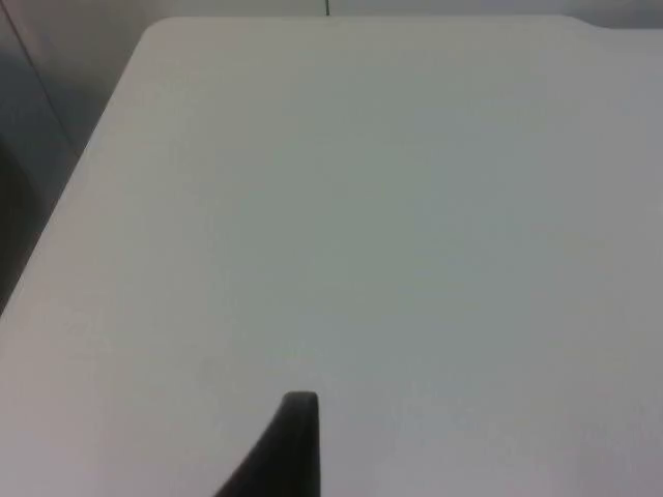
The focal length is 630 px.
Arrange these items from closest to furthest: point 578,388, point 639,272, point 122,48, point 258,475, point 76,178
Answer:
point 258,475, point 578,388, point 639,272, point 76,178, point 122,48

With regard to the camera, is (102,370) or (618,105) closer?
(102,370)

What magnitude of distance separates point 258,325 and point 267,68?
0.333 m

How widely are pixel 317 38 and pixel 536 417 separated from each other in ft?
1.605

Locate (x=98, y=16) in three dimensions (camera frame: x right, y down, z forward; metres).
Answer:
(-0.280, -0.289, 0.760)

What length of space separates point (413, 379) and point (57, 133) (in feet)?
2.296

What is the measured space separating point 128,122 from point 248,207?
18.0cm

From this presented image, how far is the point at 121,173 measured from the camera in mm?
590

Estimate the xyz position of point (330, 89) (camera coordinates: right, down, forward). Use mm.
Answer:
(-5, -177, 660)

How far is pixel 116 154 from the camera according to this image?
60.8cm

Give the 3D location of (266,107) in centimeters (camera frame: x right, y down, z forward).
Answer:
(-7.0, -15.5, 64.6)

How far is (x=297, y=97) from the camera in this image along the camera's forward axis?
0.653m

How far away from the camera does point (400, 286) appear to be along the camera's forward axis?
493 mm

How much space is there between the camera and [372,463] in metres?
0.405

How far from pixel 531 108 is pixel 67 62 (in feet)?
1.888

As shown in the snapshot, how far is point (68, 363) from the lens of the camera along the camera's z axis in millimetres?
458

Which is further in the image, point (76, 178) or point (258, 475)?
point (76, 178)

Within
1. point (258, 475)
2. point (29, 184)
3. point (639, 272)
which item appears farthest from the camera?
point (29, 184)

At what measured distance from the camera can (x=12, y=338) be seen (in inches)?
18.66

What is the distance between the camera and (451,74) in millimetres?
665

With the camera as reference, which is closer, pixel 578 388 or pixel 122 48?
pixel 578 388

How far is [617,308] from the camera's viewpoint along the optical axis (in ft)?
1.540

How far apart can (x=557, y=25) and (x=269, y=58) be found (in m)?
0.321
